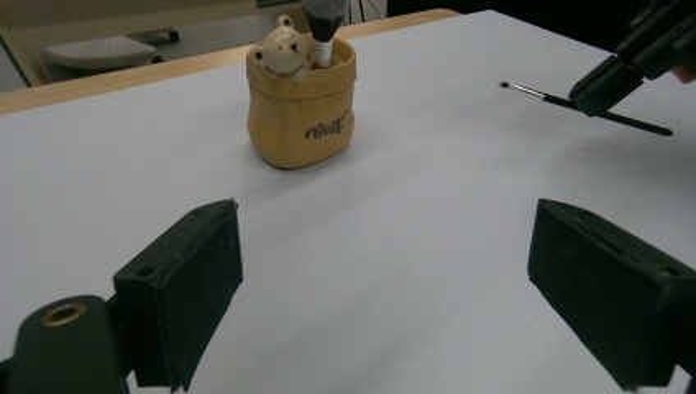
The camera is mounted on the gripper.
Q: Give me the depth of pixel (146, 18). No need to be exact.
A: 48 in.
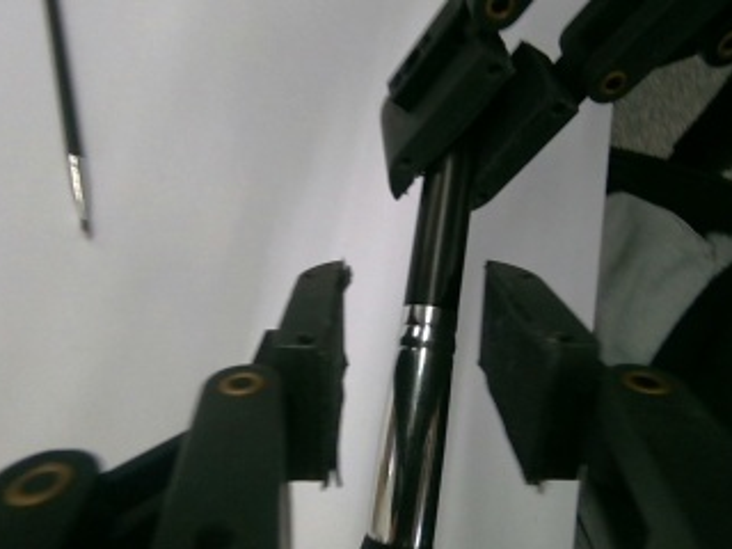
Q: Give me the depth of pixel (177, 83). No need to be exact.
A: 9 in.
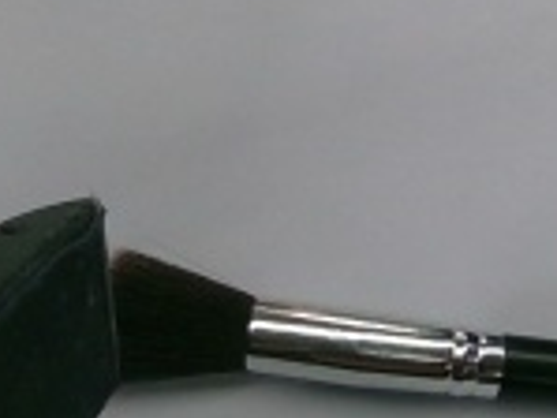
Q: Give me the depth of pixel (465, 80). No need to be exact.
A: 8 in.
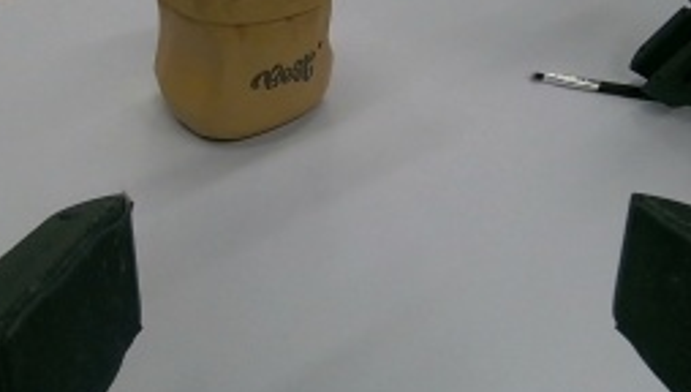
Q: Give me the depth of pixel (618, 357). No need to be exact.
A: 8 in.
